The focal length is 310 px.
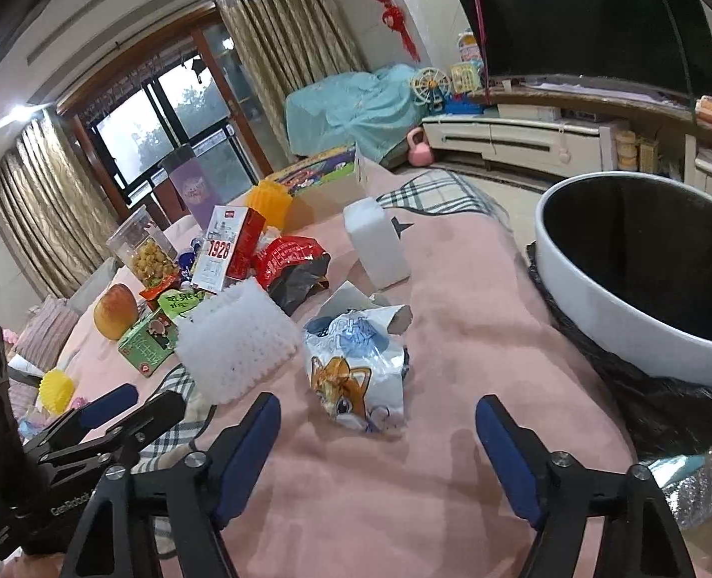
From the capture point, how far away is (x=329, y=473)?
0.418 ft

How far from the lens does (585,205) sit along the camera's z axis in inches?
7.41

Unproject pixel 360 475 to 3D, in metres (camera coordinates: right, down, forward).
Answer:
(0.001, 0.084, 0.121)

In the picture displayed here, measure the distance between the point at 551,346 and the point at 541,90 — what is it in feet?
4.663

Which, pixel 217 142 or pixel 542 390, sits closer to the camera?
pixel 542 390

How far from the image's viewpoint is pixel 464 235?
0.230 metres

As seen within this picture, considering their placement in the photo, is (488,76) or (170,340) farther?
(488,76)

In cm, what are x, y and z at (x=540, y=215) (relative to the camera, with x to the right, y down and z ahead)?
(11.2, -4.8, 16.2)

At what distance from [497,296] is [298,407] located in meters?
0.132

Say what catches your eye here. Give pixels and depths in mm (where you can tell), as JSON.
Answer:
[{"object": "crumpled cartoon-fox wrapper", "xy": [357, 367], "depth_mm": 129}, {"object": "white block", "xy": [377, 245], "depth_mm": 197}, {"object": "black liner", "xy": [655, 272]}, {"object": "yellow cup", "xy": [57, 387]}]

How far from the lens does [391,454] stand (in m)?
0.124

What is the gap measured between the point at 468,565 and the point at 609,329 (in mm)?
110

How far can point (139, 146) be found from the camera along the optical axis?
2.804m

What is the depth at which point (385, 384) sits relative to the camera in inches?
4.82

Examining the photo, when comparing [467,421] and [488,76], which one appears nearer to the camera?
[467,421]

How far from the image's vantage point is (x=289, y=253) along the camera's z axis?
24.2 cm

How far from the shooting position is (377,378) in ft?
0.406

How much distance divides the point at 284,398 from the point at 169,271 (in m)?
0.439
